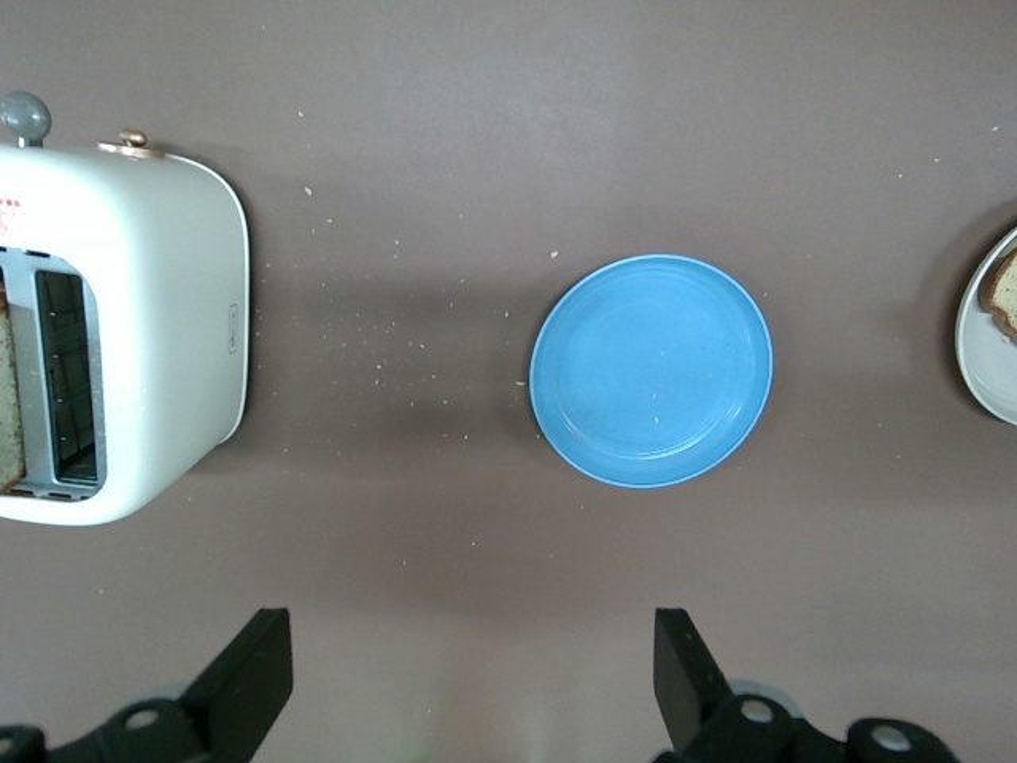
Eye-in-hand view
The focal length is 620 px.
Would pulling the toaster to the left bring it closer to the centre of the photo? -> no
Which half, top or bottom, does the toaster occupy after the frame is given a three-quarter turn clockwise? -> bottom
